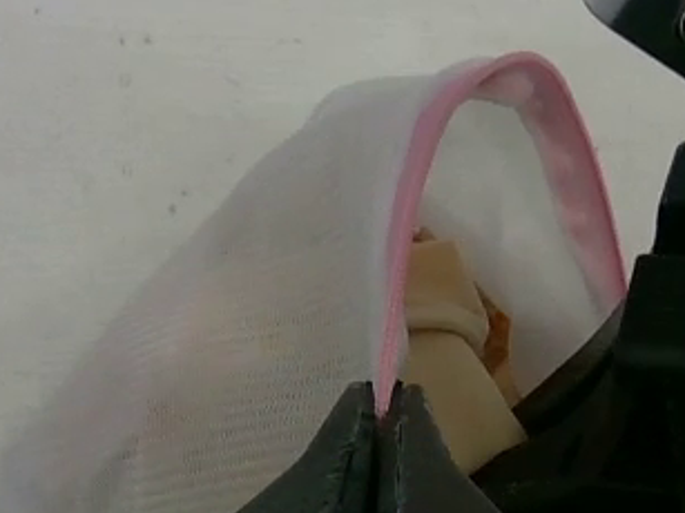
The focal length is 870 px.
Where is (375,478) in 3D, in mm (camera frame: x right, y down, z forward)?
(4, 26, 102)

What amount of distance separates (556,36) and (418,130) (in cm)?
21.0

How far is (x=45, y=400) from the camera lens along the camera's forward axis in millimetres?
256

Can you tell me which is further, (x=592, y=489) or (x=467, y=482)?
(x=592, y=489)

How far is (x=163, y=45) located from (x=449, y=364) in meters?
0.17

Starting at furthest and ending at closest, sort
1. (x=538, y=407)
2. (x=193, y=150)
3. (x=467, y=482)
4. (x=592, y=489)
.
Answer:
(x=193, y=150), (x=538, y=407), (x=592, y=489), (x=467, y=482)

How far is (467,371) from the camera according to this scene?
0.19 meters

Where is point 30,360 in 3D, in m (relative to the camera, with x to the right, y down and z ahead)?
(-0.088, 0.029, 0.258)

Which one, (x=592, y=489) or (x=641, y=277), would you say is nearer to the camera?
(x=641, y=277)

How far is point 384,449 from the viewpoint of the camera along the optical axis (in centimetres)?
11.2

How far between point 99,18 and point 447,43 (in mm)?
122

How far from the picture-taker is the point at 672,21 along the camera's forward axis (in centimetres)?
9.3

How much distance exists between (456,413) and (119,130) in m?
0.15

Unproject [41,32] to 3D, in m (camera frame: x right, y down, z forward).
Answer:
(-0.094, -0.070, 0.285)

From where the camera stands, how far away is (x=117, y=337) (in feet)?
0.84

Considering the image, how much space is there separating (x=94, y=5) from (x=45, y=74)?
0.097ft

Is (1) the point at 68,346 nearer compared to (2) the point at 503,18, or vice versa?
(1) the point at 68,346

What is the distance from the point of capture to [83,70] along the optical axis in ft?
0.94

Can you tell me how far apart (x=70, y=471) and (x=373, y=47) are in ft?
0.57

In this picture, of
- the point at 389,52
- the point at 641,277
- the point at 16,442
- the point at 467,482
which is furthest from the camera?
the point at 389,52

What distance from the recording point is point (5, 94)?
0.906 feet

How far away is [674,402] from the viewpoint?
0.12 metres

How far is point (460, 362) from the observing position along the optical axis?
186 mm
